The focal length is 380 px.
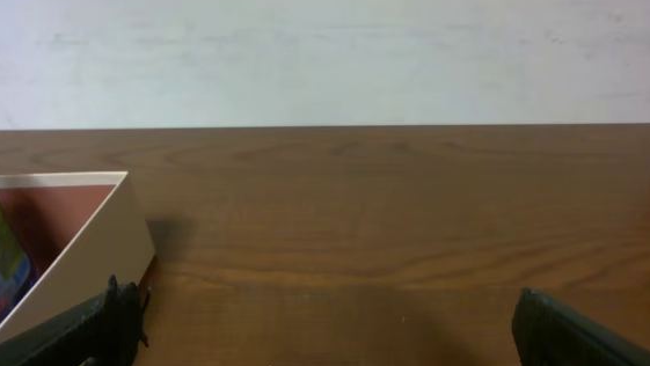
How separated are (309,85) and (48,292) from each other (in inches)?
17.59

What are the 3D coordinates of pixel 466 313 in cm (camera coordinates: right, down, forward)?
(11.3, 10.4, 29.9)

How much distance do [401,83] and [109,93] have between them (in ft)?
1.536

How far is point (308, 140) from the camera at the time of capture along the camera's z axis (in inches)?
22.76

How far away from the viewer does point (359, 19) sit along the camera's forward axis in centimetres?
53.1

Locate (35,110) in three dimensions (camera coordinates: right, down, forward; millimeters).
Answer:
(-487, -122, 627)

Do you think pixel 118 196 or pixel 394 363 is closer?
pixel 394 363

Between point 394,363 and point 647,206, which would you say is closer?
point 394,363

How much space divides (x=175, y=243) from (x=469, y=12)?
0.486m

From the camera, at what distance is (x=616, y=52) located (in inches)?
21.31

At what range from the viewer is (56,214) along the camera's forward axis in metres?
0.333

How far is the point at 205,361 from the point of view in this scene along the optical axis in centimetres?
27.0

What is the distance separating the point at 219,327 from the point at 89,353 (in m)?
0.233

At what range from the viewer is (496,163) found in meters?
0.503

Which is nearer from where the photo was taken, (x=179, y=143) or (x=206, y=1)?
(x=206, y=1)

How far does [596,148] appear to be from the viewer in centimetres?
53.2

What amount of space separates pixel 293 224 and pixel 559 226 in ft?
0.910

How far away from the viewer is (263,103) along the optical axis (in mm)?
605

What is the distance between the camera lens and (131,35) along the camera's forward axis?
1.821ft

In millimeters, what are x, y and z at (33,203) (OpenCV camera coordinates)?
(-256, 18, 328)

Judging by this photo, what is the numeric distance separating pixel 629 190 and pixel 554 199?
3.93 inches

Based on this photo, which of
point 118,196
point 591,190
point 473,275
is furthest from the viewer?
point 591,190

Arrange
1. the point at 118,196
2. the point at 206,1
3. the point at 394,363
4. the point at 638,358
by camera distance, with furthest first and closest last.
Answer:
1. the point at 206,1
2. the point at 118,196
3. the point at 394,363
4. the point at 638,358
